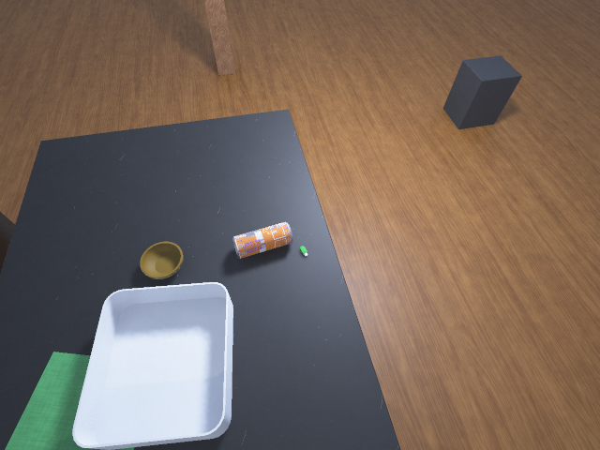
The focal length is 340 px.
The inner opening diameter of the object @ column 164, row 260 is 84 mm.
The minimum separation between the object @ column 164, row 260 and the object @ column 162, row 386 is 41 mm.
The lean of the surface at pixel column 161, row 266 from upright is 90°.
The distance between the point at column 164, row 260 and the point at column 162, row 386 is 276 mm.
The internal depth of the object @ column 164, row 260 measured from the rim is 26 mm.
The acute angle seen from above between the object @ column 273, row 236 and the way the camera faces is 69°.
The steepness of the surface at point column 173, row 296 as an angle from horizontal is 88°.
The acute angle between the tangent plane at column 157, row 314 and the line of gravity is 90°.
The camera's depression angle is 55°.
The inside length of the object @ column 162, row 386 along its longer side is 259 mm.
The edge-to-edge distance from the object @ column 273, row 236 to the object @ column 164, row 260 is 115 mm.
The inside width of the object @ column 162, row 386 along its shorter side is 232 mm.
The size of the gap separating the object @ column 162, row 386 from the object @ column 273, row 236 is 89 mm.
